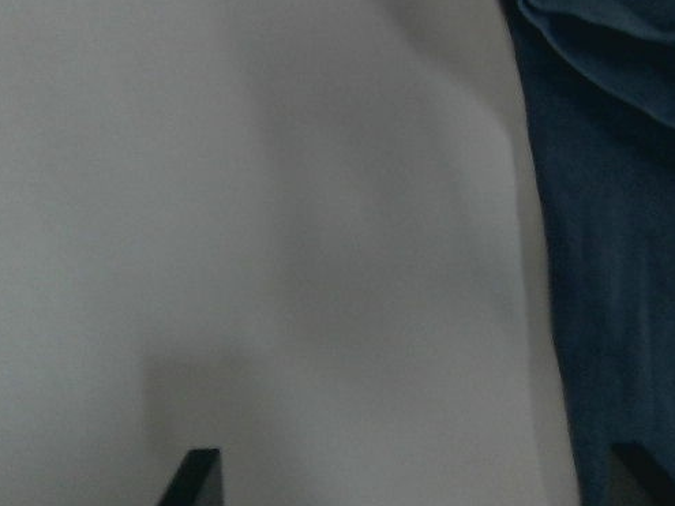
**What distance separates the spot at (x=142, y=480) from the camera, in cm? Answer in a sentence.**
Seen from the camera, the spot at (x=142, y=480) lies at a depth of 20.4cm.

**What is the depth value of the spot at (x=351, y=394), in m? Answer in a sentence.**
From the lens, the spot at (x=351, y=394) is about 0.221m away.

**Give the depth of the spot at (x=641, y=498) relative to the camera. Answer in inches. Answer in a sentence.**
Looking through the camera, the spot at (x=641, y=498) is about 4.7in away.

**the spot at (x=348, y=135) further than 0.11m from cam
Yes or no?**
yes

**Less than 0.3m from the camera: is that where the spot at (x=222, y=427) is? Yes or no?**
yes

